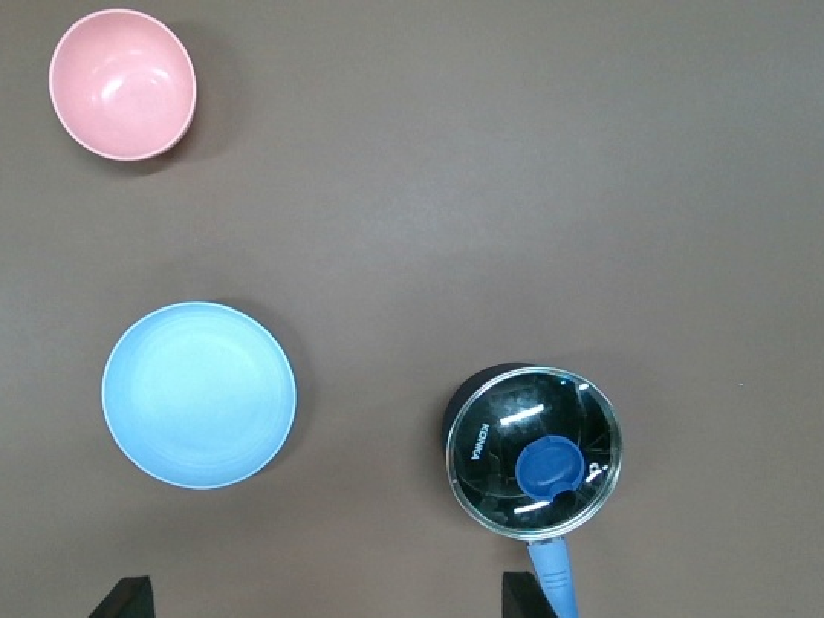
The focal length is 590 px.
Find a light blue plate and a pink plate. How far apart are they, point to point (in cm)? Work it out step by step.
Light blue plate: at (199, 383), depth ≈ 63.7 cm
Pink plate: at (121, 77), depth ≈ 57.9 cm
Difference across the image ≈ 30.9 cm
Depth difference = 63.7 − 57.9 = 5.8 cm
Distance = √(difference across the image² + depth difference²) = √(30.9² + 5.8²) = 31.4 cm
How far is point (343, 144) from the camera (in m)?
0.604
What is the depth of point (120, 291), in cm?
62.4
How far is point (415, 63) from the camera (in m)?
0.593
